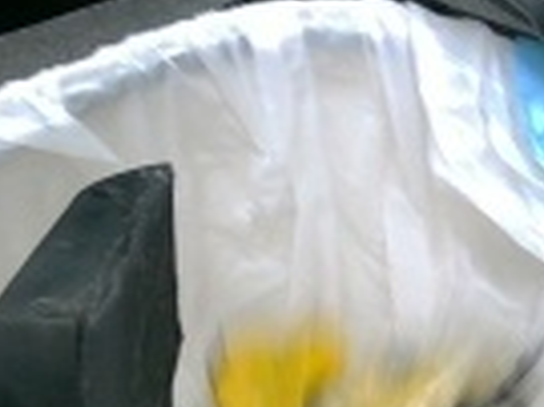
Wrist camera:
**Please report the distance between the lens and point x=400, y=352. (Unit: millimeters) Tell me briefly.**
The image puts point x=400, y=352 at a depth of 288 millimetres.

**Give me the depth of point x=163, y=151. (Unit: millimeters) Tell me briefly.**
In camera coordinates, point x=163, y=151 has a depth of 235 millimetres.

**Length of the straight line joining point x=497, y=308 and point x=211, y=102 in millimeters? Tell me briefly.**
Point x=497, y=308 and point x=211, y=102 are 101 millimetres apart.

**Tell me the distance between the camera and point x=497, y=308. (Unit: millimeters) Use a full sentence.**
As far as I can tell, point x=497, y=308 is 253 millimetres from the camera.

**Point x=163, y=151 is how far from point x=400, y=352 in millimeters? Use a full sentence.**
Measured point to point, point x=400, y=352 and point x=163, y=151 are 109 millimetres apart.

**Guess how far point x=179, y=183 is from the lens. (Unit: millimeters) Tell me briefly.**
Point x=179, y=183 is at a depth of 247 millimetres.

